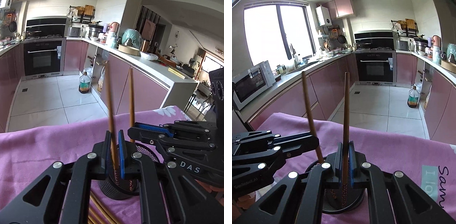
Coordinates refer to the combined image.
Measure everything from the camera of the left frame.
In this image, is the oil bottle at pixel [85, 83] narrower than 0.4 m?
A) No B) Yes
B
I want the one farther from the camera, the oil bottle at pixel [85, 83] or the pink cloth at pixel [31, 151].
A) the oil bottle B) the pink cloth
A
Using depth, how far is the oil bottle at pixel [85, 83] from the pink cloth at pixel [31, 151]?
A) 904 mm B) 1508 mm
B
